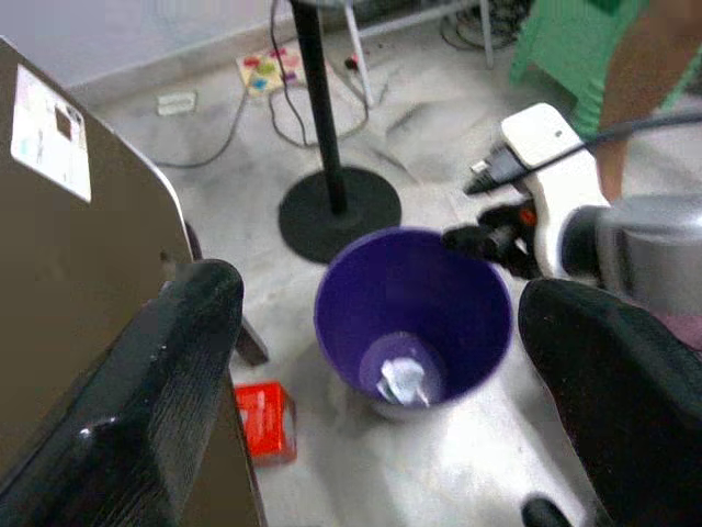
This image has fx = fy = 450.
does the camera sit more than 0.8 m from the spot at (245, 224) Yes
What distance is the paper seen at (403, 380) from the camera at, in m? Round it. 0.82
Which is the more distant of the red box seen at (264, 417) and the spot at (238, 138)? spot at (238, 138)
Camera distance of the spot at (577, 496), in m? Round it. 0.74
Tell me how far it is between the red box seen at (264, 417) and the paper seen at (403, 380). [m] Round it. 0.26
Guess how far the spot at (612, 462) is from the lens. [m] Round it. 0.07
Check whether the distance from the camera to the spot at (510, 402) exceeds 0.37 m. Yes
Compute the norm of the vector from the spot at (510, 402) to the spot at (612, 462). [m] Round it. 0.83
